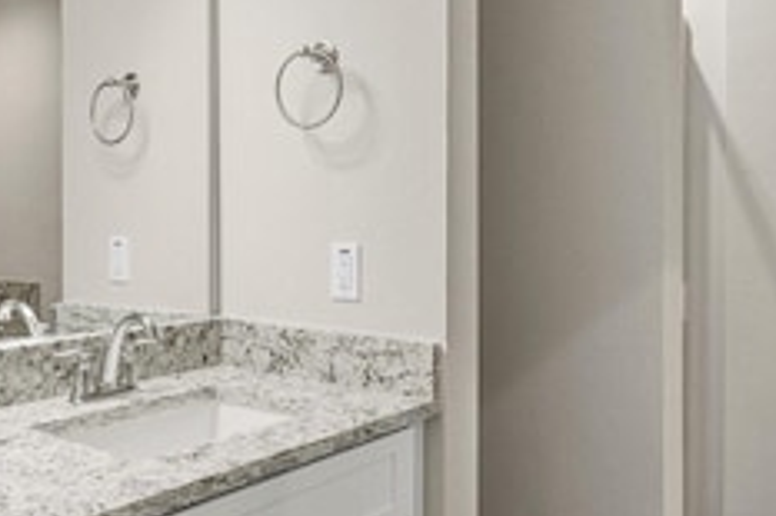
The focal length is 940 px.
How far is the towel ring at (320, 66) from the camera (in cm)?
185.2
